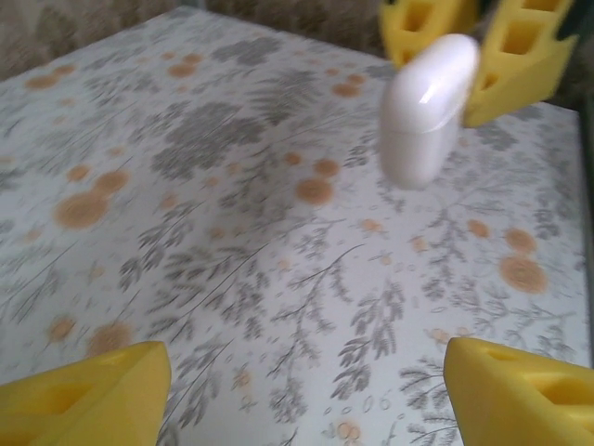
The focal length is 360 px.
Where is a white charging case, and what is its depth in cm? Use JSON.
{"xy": [423, 99], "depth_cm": 10.8}
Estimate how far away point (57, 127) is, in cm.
41.3
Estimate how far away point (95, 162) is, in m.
0.378
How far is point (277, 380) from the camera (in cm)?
24.2
